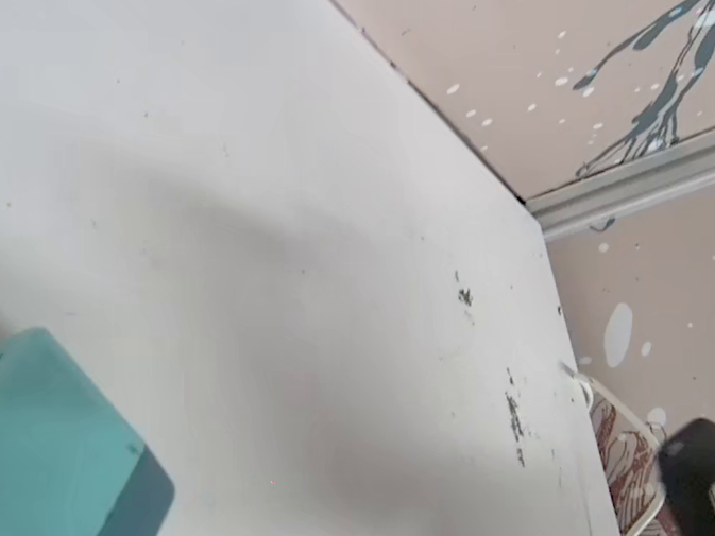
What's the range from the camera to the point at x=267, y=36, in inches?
12.7in
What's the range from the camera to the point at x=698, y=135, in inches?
31.3in
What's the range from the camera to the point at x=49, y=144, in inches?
7.1in
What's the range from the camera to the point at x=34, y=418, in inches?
4.9in
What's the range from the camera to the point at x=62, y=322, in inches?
6.6in
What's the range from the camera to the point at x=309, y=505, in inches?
9.5in
